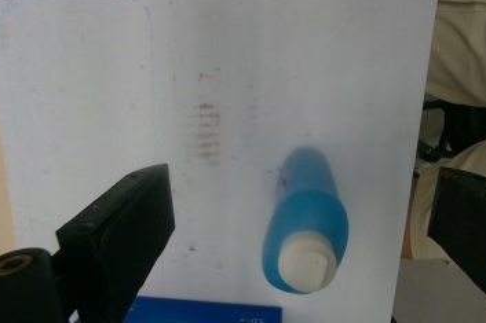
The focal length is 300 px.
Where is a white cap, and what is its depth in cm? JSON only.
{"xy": [307, 260], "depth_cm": 15.6}
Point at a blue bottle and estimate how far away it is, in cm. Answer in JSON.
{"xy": [307, 235], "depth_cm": 16.6}
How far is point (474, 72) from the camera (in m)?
0.410
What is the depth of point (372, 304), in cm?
37.7
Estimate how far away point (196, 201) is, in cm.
36.6
